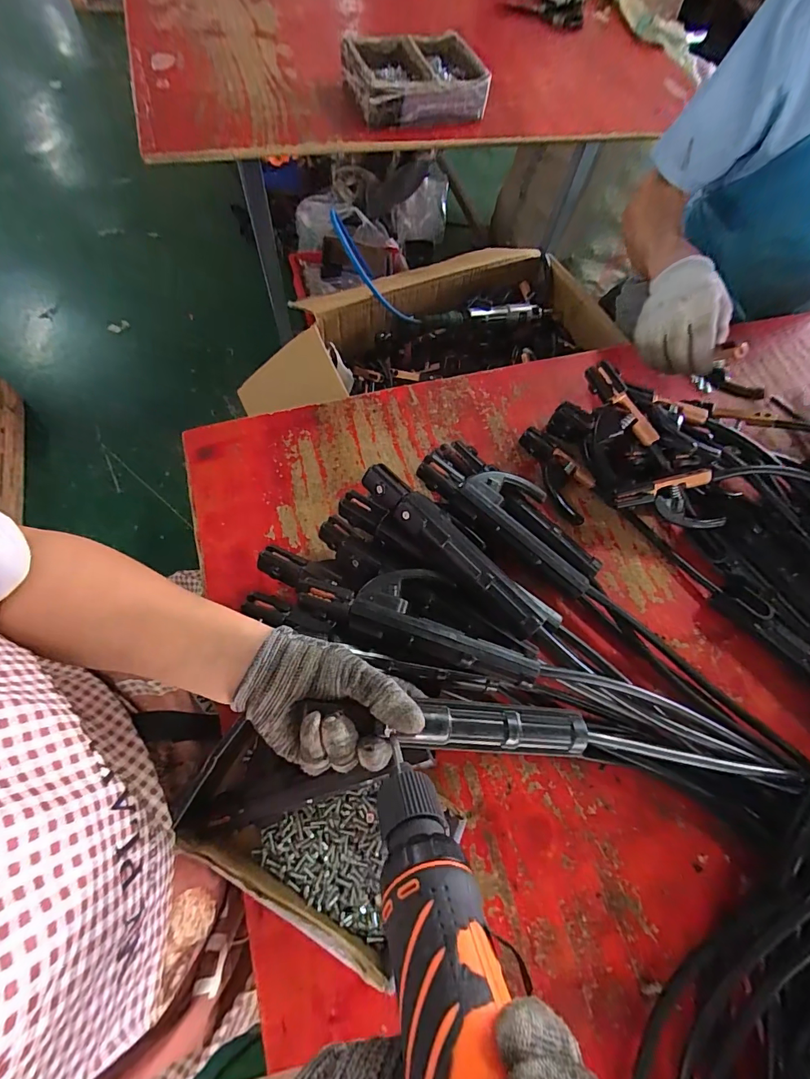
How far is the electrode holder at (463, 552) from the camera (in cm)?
37.2
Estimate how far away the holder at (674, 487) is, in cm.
46.0
